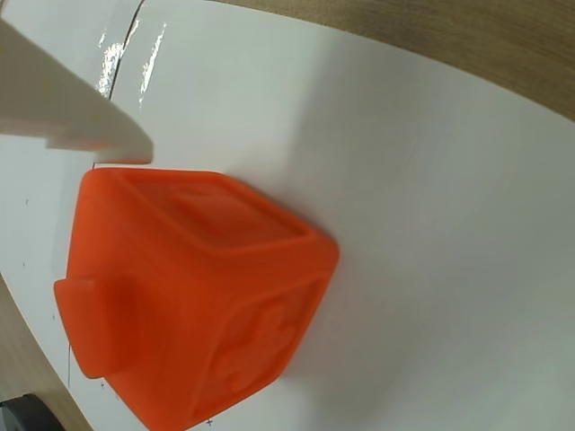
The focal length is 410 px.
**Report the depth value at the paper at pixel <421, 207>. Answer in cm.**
13.1cm

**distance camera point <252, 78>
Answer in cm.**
16.5cm

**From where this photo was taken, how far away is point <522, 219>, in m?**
0.112m

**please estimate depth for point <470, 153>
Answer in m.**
0.120m

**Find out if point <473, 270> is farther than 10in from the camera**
no

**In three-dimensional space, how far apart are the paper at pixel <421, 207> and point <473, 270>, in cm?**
2.8cm

